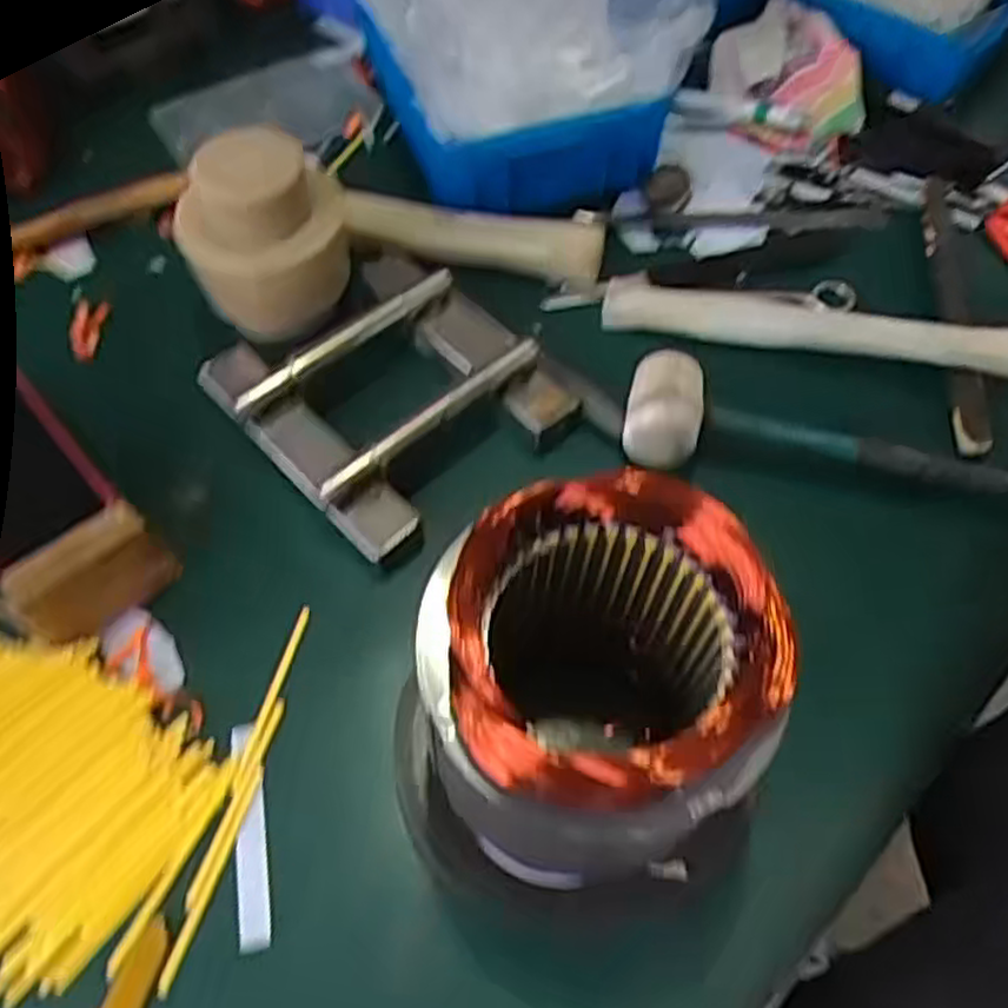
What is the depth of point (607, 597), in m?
0.33
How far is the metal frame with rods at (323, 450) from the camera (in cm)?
59.4
